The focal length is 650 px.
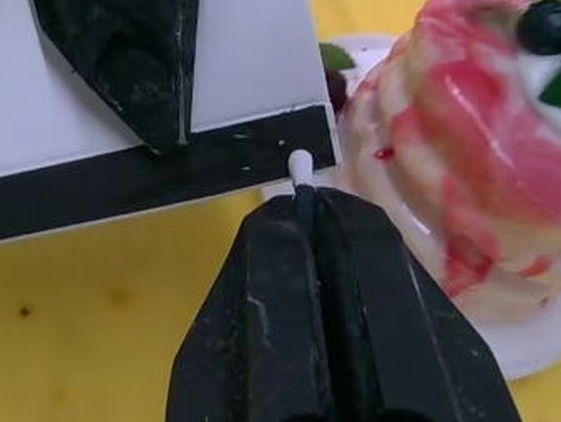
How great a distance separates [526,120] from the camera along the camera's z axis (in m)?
0.148

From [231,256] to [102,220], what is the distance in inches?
0.96

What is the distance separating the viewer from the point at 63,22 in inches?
3.85

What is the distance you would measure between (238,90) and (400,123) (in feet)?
0.253

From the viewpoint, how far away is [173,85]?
0.311ft

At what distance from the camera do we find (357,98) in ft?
0.620

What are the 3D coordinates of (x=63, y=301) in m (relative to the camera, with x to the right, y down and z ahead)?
(-0.055, 0.023, 0.164)

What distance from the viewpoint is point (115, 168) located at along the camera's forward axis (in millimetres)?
99

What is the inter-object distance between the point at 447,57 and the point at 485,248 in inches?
1.85

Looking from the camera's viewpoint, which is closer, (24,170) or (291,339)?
(291,339)

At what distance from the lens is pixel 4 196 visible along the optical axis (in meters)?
0.102

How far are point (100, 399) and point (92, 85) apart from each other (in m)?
0.090

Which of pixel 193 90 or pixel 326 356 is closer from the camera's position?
pixel 326 356

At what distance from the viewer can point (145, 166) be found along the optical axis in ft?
0.323

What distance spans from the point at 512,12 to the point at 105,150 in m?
0.111

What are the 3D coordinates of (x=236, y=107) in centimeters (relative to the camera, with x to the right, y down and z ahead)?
(-0.7, -1.6, 9.6)

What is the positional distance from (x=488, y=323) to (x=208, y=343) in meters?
0.134

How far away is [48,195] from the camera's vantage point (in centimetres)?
10.1

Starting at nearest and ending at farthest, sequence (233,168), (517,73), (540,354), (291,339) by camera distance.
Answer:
(291,339)
(233,168)
(517,73)
(540,354)

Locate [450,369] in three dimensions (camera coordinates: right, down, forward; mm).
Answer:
(16, 15, 65)

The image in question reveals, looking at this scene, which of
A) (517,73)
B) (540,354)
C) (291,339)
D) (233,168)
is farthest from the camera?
(540,354)

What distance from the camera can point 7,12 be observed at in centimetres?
10.7
